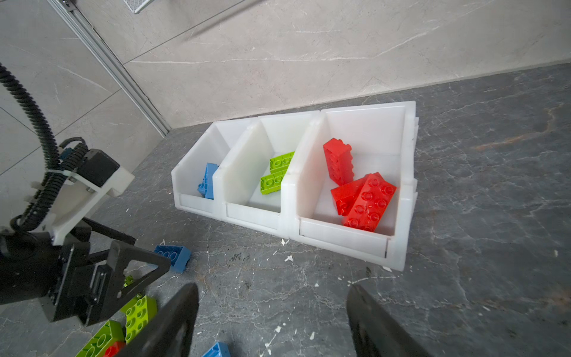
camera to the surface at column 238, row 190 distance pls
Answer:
326 mm.
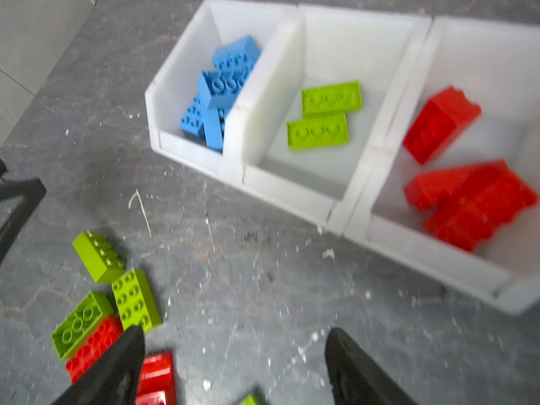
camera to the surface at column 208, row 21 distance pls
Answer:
288 mm.
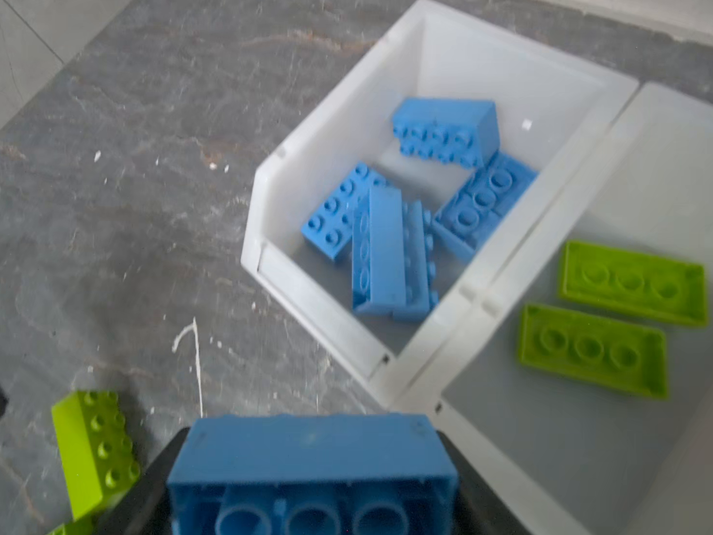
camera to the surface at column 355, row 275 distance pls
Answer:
198 mm.
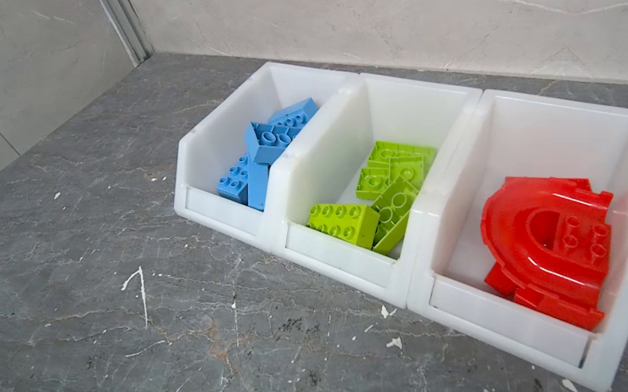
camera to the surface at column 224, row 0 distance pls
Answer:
643 mm.
